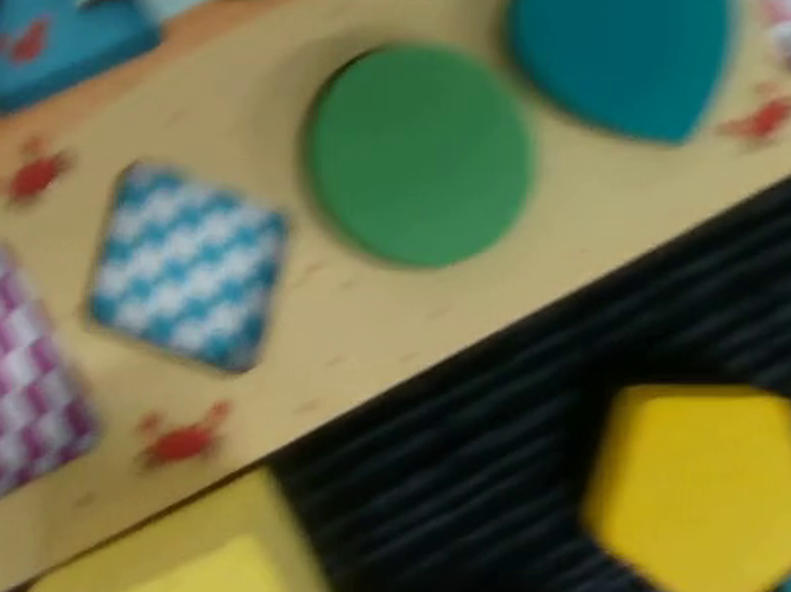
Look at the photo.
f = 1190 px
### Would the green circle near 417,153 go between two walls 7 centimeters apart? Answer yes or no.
Yes.

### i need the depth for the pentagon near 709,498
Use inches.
6.9 inches.

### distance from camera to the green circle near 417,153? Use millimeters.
172 millimeters.

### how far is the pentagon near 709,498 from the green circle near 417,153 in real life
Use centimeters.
6.6 centimeters.

